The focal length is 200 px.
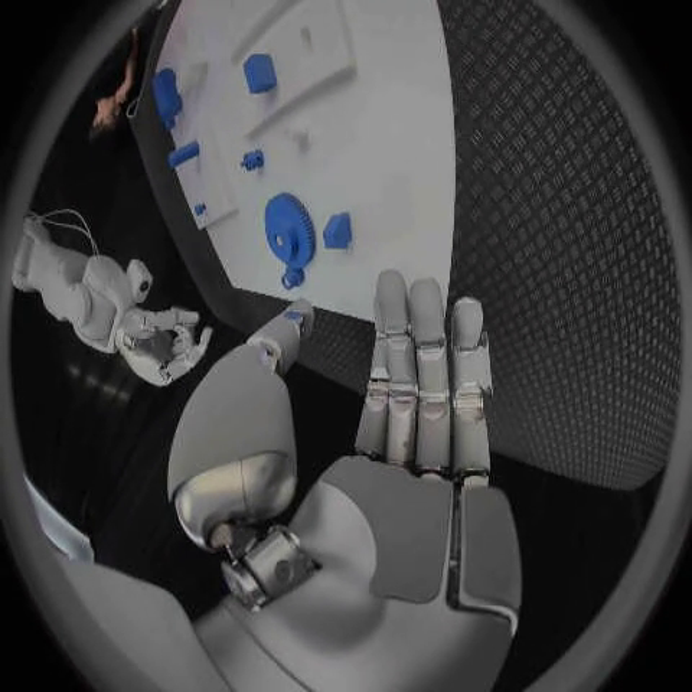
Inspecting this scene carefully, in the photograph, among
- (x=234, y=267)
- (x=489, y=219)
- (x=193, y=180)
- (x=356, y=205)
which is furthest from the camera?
(x=234, y=267)

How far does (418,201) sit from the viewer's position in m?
0.111

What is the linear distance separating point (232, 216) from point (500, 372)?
0.338 m

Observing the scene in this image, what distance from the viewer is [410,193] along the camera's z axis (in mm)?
111

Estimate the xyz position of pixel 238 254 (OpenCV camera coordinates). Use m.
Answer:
(-0.168, -0.113, 0.262)

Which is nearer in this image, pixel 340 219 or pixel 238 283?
pixel 340 219

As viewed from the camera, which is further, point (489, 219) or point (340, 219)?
point (340, 219)

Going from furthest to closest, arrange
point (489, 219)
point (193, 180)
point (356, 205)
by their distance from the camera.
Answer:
point (193, 180)
point (356, 205)
point (489, 219)

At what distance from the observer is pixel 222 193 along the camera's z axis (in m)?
0.184

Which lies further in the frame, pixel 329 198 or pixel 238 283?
pixel 238 283

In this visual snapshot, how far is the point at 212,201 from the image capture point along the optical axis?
198 millimetres

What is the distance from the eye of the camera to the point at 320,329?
0.257 metres

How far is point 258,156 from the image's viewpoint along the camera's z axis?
0.135 m

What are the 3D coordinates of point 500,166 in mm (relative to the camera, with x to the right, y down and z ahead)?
(84, -80, 72)

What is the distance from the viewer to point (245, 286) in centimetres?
30.4

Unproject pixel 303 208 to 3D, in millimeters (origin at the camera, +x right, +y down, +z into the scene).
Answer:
(-40, -97, 154)

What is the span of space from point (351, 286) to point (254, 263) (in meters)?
0.159

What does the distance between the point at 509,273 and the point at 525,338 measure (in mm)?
47

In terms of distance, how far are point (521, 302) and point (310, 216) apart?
0.580 ft

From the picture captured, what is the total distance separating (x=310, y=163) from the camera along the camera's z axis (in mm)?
127

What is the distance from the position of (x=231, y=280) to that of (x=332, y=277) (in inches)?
9.80

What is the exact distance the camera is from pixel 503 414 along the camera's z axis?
16.8 centimetres

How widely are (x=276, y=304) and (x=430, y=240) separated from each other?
0.237 m
